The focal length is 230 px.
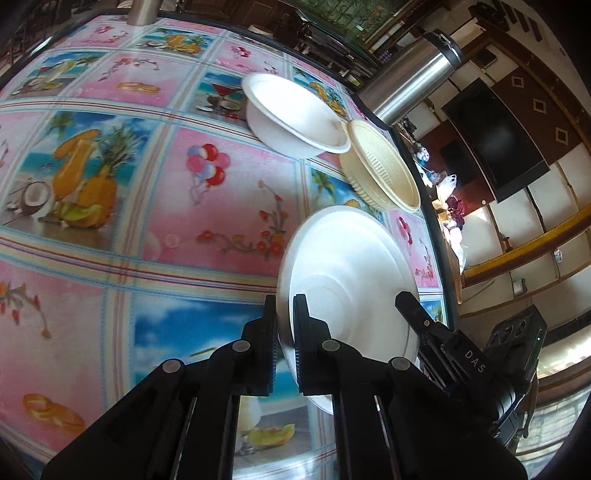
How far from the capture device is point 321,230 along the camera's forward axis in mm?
150

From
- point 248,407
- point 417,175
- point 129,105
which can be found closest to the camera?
point 248,407

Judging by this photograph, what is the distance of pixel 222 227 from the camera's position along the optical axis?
0.16 m

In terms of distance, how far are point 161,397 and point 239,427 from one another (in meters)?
0.10

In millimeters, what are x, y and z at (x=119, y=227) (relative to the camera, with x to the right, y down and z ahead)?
(-109, -10, 123)

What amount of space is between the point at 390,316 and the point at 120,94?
0.34 metres

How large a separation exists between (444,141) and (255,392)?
2.73 meters

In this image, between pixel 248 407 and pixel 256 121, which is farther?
pixel 256 121

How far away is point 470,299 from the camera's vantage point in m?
1.45

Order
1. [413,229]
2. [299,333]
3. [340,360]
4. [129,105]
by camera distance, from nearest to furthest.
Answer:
[340,360] < [299,333] < [129,105] < [413,229]

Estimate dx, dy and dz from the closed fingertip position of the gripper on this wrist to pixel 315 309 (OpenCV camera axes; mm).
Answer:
(24, 17, 39)

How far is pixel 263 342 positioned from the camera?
82mm

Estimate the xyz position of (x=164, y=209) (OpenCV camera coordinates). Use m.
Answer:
(-0.084, -0.023, 0.144)

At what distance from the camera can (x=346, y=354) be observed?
2.81 inches

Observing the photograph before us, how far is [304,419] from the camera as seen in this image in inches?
5.31

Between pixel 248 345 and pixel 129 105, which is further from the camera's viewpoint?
pixel 129 105

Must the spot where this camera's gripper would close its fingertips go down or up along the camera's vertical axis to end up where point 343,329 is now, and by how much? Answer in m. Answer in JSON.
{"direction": "down", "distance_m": 0.038}

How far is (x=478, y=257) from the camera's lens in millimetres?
1492

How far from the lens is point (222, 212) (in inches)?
6.57

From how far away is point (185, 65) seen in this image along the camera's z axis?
21.2 centimetres

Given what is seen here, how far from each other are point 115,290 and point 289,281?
0.11 meters

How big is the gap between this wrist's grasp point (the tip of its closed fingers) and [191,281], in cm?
6.1

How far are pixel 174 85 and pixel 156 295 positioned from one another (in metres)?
0.23

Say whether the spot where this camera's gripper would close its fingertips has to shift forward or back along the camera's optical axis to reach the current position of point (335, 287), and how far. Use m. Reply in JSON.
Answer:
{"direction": "forward", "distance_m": 0.050}

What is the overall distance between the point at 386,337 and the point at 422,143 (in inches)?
107.93

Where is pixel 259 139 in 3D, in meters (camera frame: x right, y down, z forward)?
(-0.025, -0.106, 0.218)

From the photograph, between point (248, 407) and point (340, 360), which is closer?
point (340, 360)
